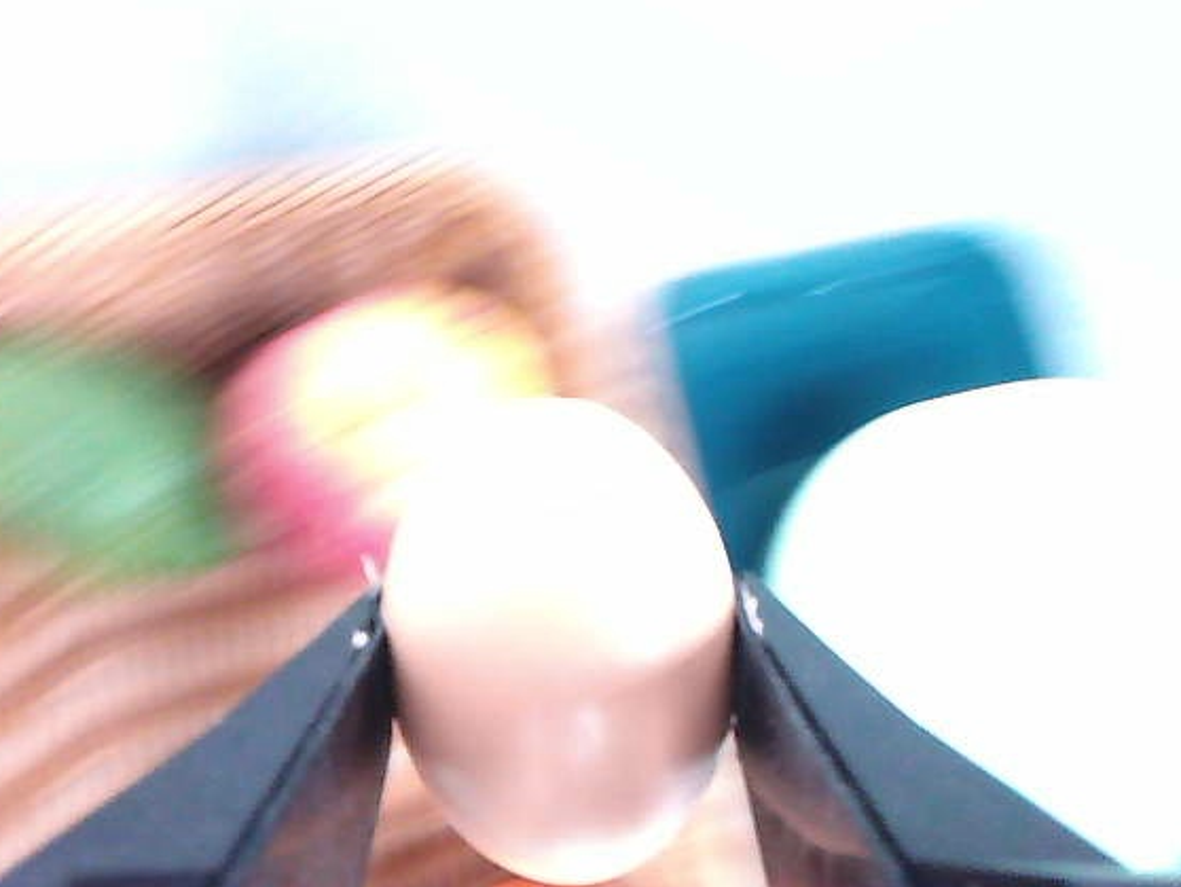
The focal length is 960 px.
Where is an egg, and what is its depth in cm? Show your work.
Pixel: (559, 576)
Endpoints: (390, 641), (731, 641)
Size in the image = 731 − 390 = 341 px
True size ≈ 3.8 cm
Depth = focal length × true size / size in the image = 960 × 3.8 / 341 = 10.7 cm
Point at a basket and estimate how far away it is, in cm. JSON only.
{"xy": [32, 689], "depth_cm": 26.2}
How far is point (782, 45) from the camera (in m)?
0.39
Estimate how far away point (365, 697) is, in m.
0.10
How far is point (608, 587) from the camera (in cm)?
9.9
